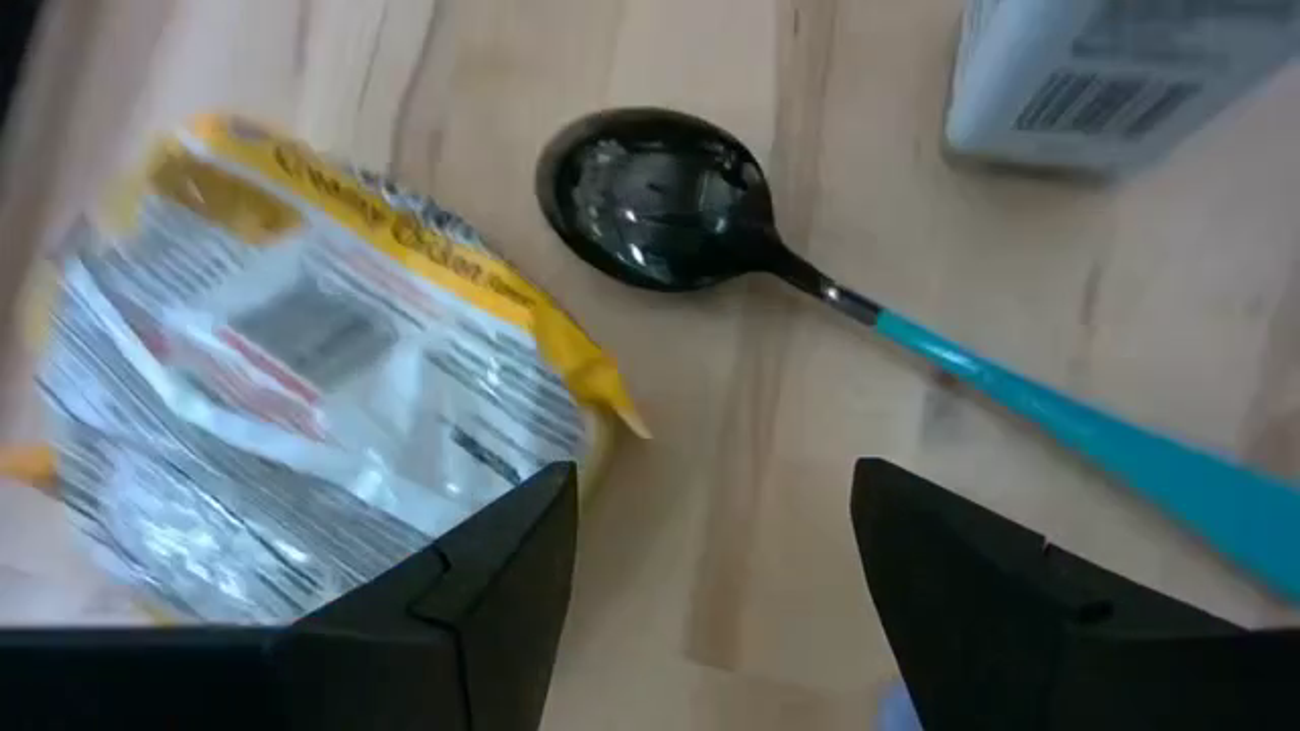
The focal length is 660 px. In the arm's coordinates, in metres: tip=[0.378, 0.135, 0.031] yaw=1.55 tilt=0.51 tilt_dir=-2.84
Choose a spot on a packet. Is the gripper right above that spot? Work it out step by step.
Packet: pixel (313, 378)
Spot straight below the gripper: (735, 479)
Offset right in the picture ≈ -0.083 m
Offset up in the picture ≈ 0.021 m
Picture right, in the arm's axes = (cos(yaw), sin(yaw)) = (cos(1.55), sin(1.55)) = (0.021, 1.000)
Picture up, in the arm's axes = (-sin(yaw), cos(yaw)) = (-1.000, 0.021)
Move = offset right · picture right + offset up · picture up = -0.083 · (0.021, 1.000) + 0.021 · (-1.000, 0.021) = (-0.023, -0.083) m
Target = tip + move = (0.378, 0.135) + (-0.023, -0.083) = (0.355, 0.052) m
Distance to move = √((-0.023)² + (-0.083)²) = 0.086 m
Lined up (within 0.02 m)? 0.086 ≥ 0.02, so no
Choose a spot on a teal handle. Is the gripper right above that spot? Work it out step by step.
Teal handle: pixel (1240, 506)
Spot straight below the gripper: (735, 479)
Offset right in the picture ≈ 0.100 m
Offset up in the picture ≈ -0.006 m
Picture right, in the arm's axes = (cos(yaw), sin(yaw)) = (cos(1.55), sin(1.55)) = (0.021, 1.000)
Picture up, in the arm's axes = (-sin(yaw), cos(yaw)) = (-1.000, 0.021)
Move = offset right · picture right + offset up · picture up = 0.100 · (0.021, 1.000) + (-0.006) · (-1.000, 0.021) = (0.008, 0.100) m
Target = tip + move = (0.378, 0.135) + (0.008, 0.100) = (0.386, 0.235) m
Distance to move = √(0.008² + 0.100²) = 0.100 m
Lined up (within 0.02 m)? 0.100 ≥ 0.02, so no
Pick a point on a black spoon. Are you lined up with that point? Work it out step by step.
Black spoon: pixel (653, 185)
Spot straight below the gripper: (735, 479)
Offset right in the picture ≈ -0.015 m
Offset up in the picture ≈ 0.066 m
Picture right, in the arm's axes = (cos(yaw), sin(yaw)) = (cos(1.55), sin(1.55)) = (0.021, 1.000)
Picture up, in the arm's axes = (-sin(yaw), cos(yaw)) = (-1.000, 0.021)
Move = offset right · picture right + offset up · picture up = -0.015 · (0.021, 1.000) + 0.066 · (-1.000, 0.021) = (-0.066, -0.014) m
Target = tip + move = (0.378, 0.135) + (-0.066, -0.014) = (0.312, 0.121) m
Distance to move = √((-0.066)² + (-0.014)²) = 0.067 m
Lined up (within 0.02 m)? 0.067 ≥ 0.02, so no
